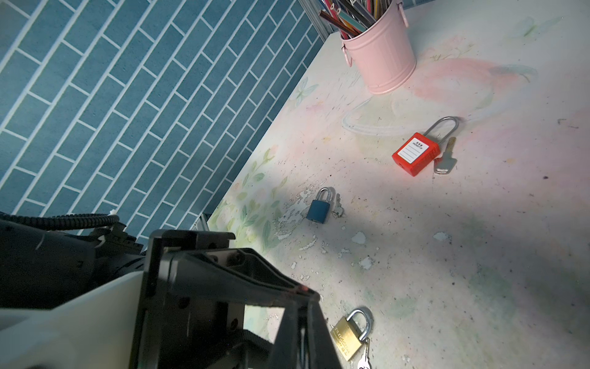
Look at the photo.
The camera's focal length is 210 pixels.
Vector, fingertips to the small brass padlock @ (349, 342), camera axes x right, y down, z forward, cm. [5.9, 11.4, 15.1]
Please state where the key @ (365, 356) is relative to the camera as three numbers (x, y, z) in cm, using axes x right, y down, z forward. [7.4, 17.4, 23.6]
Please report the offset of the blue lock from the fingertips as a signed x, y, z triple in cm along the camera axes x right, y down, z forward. [3.3, -2.1, 26.9]
